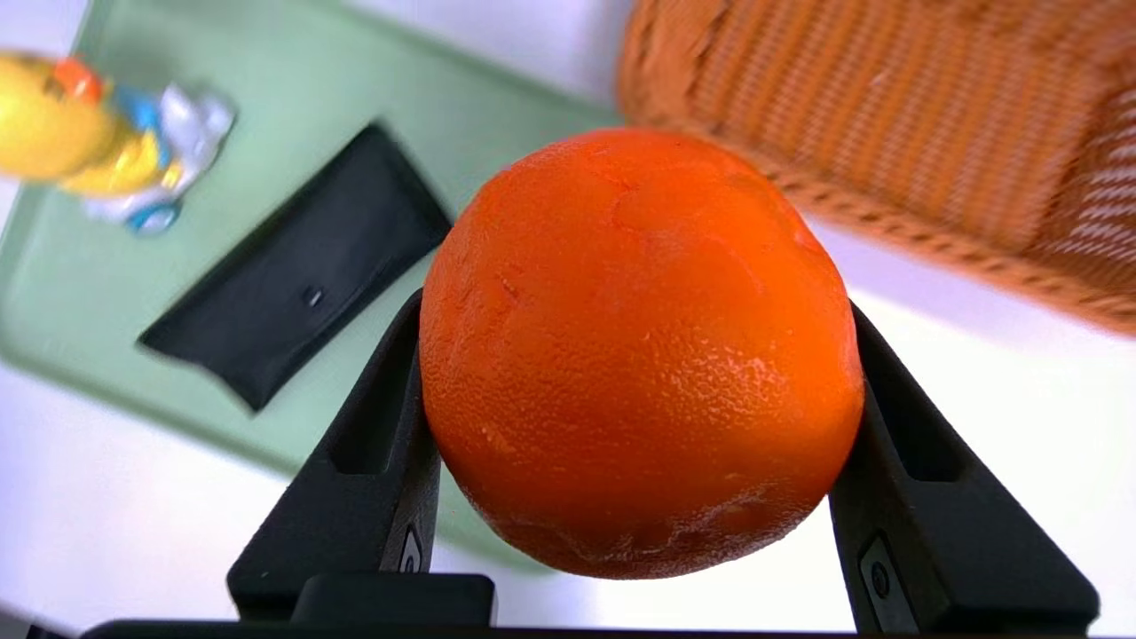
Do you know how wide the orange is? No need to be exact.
6 centimetres.
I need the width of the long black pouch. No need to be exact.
7 centimetres.
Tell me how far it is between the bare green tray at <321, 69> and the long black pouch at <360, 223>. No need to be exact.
11 centimetres.
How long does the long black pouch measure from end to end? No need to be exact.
16 centimetres.
